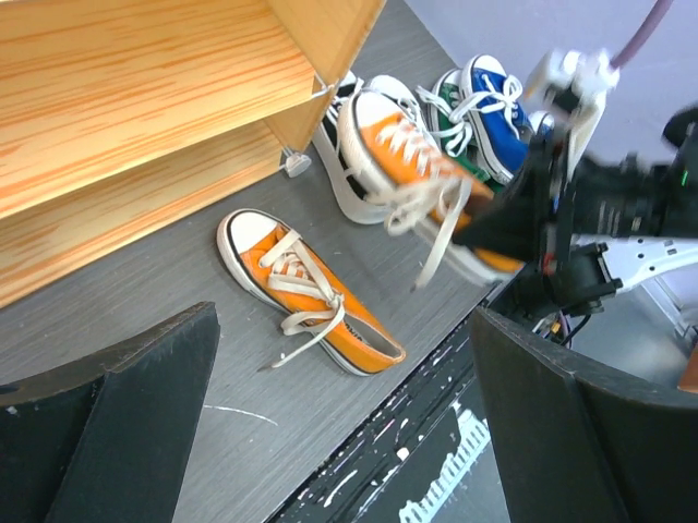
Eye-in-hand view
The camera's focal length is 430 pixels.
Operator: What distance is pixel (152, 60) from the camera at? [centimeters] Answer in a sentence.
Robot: Looking through the camera, pixel (152, 60) is about 36.9 cm away.
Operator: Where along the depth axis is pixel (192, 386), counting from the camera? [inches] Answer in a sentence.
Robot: From where the picture was taken, pixel (192, 386) is about 4.8 in away.
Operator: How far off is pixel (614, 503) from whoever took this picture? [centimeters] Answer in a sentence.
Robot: The distance from the camera to pixel (614, 503) is 7.4 cm.
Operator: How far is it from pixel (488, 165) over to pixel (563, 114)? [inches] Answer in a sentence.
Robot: Going straight from pixel (488, 165) to pixel (563, 114) covers 14.2 in.
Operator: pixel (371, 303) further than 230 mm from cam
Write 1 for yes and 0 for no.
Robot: 1
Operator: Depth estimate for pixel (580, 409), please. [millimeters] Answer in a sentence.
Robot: The camera is separated from pixel (580, 409) by 82 mm.
